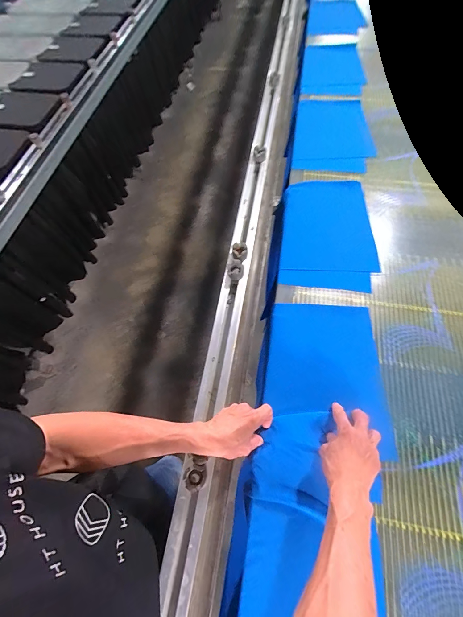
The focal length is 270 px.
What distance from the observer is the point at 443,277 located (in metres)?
0.610

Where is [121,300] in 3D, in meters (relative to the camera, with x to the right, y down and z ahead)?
(-0.614, -0.046, 1.511)

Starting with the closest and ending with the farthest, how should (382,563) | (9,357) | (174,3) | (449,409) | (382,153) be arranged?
1. (382,563)
2. (449,409)
3. (382,153)
4. (9,357)
5. (174,3)

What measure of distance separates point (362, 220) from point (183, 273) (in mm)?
1060

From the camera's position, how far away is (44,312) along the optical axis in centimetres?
108.3

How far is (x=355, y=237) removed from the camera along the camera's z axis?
0.661m

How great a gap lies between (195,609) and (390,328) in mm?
576

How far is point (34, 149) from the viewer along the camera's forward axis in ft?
2.797

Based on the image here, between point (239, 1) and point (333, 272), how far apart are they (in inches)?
99.95

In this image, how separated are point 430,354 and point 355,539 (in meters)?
0.386

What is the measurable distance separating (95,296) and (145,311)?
1.288 feet

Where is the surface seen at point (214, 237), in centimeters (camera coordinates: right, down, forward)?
(-10.1, -41.4, 158.5)

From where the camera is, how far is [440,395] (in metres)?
0.508

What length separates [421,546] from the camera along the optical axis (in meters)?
0.415

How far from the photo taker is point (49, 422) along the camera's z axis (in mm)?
342

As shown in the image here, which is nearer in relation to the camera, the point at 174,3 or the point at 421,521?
the point at 421,521

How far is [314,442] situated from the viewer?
48.0 cm

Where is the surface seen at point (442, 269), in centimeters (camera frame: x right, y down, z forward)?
(48.3, -8.9, 62.0)

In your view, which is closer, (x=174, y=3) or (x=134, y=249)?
(x=174, y=3)

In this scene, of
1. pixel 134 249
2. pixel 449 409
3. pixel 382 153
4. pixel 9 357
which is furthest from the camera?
pixel 134 249

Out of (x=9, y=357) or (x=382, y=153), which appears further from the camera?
(x=9, y=357)

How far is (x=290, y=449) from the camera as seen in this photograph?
0.479m

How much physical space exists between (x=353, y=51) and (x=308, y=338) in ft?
3.525
